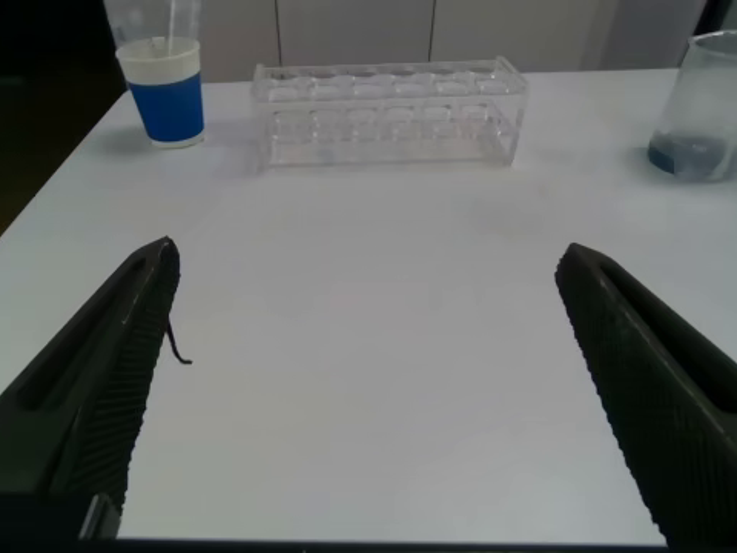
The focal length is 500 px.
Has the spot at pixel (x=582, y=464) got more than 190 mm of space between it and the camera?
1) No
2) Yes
2
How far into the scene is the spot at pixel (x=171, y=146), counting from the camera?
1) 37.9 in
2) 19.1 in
2
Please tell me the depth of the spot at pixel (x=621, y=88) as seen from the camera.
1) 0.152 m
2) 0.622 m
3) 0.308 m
2
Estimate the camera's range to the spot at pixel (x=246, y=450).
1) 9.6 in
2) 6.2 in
1
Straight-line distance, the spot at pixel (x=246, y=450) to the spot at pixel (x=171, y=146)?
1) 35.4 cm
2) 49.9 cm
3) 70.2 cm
1
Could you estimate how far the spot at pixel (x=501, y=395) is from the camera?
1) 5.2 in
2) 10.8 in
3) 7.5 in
2
